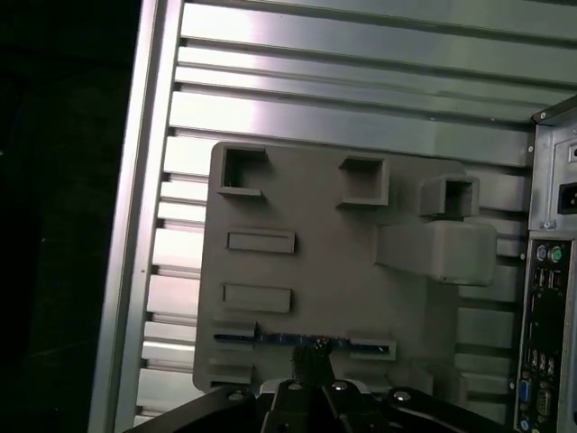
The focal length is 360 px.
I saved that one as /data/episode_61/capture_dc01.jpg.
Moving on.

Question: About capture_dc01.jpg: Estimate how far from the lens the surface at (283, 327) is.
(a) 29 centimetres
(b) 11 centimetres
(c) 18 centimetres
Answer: a

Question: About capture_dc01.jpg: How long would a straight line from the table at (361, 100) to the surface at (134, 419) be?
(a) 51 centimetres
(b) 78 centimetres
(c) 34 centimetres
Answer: c

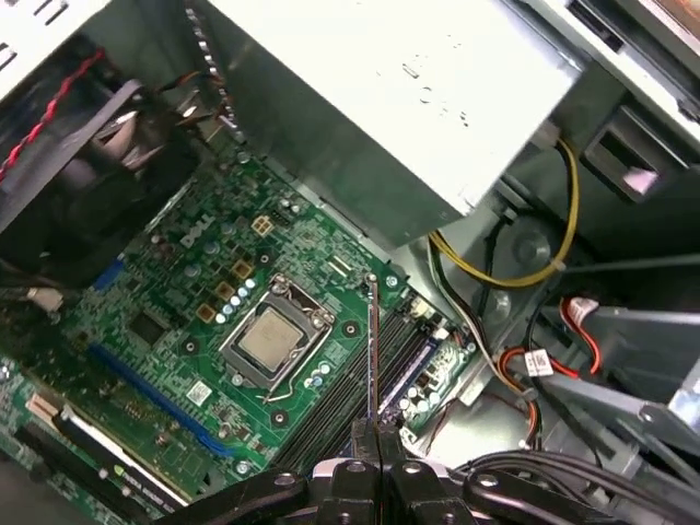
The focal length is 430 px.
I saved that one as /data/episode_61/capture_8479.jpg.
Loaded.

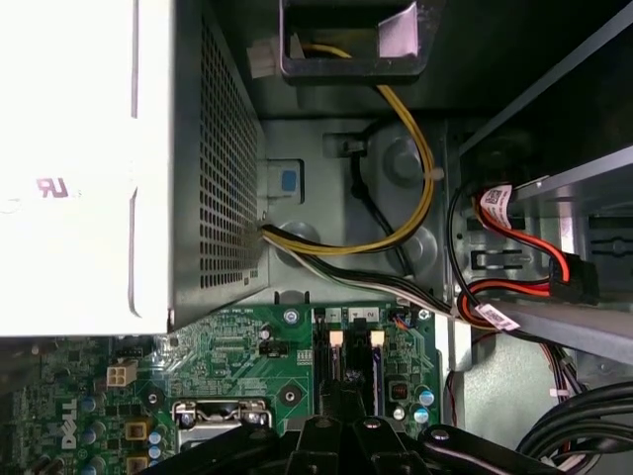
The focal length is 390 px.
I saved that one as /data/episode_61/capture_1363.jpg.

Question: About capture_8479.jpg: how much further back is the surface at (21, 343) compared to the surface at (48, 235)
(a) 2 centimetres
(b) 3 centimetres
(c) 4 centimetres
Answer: c

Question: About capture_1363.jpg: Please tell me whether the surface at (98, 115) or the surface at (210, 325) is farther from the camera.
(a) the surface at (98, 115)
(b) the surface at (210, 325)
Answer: b

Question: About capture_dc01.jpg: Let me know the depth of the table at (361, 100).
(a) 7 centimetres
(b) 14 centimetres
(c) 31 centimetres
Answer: c

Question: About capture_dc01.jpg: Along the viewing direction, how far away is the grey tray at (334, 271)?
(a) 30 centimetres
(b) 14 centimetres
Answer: a

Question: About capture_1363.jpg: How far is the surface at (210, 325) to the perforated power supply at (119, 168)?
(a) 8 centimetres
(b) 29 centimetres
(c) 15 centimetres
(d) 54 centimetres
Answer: c

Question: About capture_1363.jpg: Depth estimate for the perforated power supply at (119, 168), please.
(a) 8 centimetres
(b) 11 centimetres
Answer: a

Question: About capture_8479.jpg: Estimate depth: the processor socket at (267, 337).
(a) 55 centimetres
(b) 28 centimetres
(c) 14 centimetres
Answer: b

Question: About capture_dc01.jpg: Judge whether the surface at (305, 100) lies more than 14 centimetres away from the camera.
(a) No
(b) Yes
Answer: b

